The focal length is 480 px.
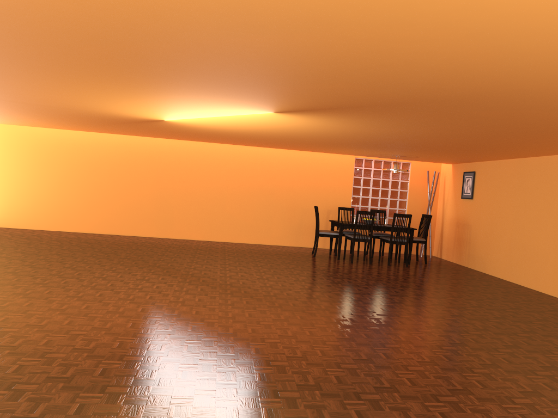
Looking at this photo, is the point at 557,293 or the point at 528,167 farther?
the point at 528,167

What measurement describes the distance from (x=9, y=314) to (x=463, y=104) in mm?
3493

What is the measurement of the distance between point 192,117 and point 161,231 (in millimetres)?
3851

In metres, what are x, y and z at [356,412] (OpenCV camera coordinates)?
(0.37, 0.97, 2.29)

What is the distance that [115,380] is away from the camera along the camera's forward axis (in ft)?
7.99

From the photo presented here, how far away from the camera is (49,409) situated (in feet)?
6.83

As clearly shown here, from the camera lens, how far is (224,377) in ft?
8.44

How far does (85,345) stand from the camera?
290 cm

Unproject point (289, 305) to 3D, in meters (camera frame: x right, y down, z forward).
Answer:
(0.09, 0.86, 4.32)

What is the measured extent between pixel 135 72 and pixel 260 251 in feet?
16.1

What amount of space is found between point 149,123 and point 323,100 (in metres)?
3.15

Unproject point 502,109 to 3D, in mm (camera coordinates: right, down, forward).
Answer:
(1576, -706, 3412)

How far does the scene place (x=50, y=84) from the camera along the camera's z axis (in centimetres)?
383

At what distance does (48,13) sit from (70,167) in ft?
22.0

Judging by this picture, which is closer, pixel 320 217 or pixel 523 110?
pixel 523 110

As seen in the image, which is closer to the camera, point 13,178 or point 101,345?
point 101,345

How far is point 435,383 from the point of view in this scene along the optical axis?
8.94 feet

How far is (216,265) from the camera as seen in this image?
6.08 m

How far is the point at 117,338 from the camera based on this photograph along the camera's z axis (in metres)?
3.06

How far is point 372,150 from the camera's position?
724cm

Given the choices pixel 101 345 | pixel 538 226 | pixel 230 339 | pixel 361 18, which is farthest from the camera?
pixel 538 226

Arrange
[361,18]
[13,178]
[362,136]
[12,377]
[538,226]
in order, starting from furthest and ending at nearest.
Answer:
[13,178] → [538,226] → [362,136] → [12,377] → [361,18]

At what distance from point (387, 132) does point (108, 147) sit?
5.23m
